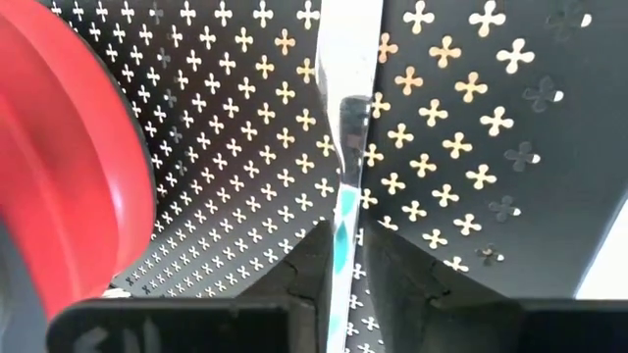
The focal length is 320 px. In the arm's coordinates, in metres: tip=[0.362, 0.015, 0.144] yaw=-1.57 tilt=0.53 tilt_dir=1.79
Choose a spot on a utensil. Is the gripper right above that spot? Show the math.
Utensil: at (345, 158)
Where the gripper would land: (348, 230)
Offset right in the image ≈ -0.004 m
Offset up in the image ≈ 0.025 m
Image right, in the arm's axes = (cos(yaw), sin(yaw)) = (cos(-1.57), sin(-1.57)) = (0.001, -1.000)
Image up, in the arm's axes = (-sin(yaw), cos(yaw)) = (1.000, 0.001)
Move = offset right × image right + offset up × image up = -0.004 × (0.001, -1.000) + 0.025 × (1.000, 0.001) = (0.025, 0.004) m
New position = tip + move = (0.362, 0.015) + (0.025, 0.004) = (0.387, 0.019) m
Length of the move = √(0.025² + 0.004²) = 0.025 m
Lined up (within 0.02 m)? 0.025 ≥ 0.02, so no
